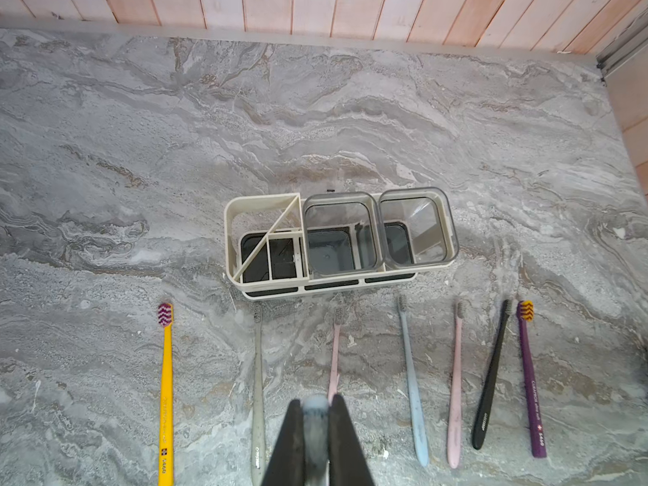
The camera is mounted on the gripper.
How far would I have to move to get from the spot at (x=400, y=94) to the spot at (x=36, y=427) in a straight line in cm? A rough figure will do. around 61 cm
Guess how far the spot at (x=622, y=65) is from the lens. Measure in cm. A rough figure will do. around 55 cm
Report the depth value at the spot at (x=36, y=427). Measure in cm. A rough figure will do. around 29 cm
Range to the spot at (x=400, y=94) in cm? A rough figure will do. around 47 cm
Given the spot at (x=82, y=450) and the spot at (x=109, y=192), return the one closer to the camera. the spot at (x=82, y=450)
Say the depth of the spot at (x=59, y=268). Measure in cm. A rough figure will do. around 33 cm
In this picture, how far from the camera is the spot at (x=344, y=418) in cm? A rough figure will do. around 8 cm
